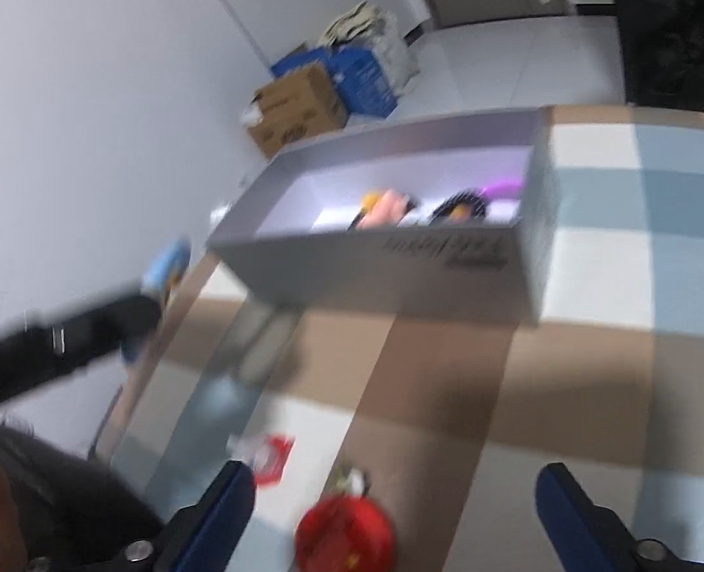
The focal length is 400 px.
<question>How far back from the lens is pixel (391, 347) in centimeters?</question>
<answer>19.2 cm</answer>
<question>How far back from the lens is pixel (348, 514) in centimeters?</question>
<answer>13.5 cm</answer>
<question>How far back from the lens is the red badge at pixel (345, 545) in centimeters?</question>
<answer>12.7 cm</answer>
